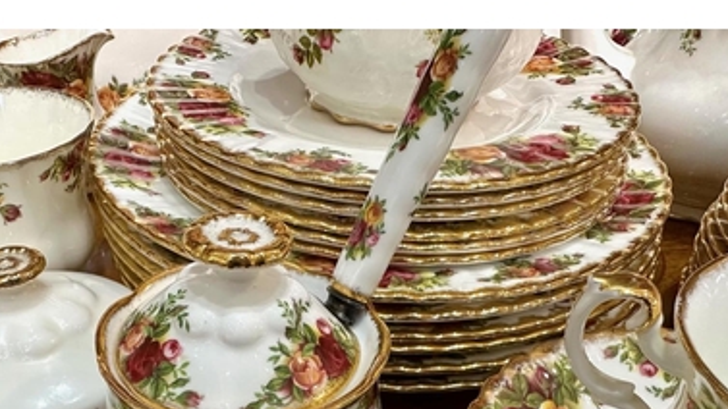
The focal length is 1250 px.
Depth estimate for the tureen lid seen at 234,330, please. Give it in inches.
About 16.3 in.
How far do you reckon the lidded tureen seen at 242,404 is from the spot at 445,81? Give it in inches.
About 4.9 in.
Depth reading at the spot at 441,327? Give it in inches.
About 19.5 in.
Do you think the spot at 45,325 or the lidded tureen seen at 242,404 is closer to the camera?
The lidded tureen seen at 242,404.
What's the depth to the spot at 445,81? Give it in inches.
About 16.1 in.
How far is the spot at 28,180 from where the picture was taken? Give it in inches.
About 21.2 in.
